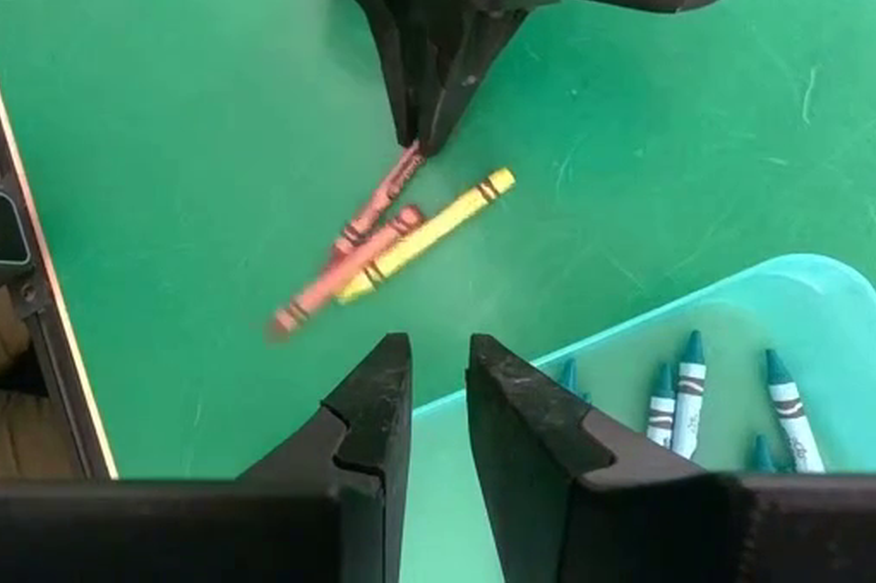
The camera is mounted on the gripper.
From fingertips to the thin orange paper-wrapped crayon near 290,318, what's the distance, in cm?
15.9 cm
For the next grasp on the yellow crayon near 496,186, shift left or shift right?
right
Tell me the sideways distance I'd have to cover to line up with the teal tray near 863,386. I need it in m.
0.157 m right
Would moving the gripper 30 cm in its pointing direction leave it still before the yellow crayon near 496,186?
no
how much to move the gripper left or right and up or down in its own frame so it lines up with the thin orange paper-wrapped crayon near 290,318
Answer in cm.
5.9 cm left / 5.5 cm down
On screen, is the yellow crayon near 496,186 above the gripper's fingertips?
yes
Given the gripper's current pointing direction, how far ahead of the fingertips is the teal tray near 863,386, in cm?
7.5 cm
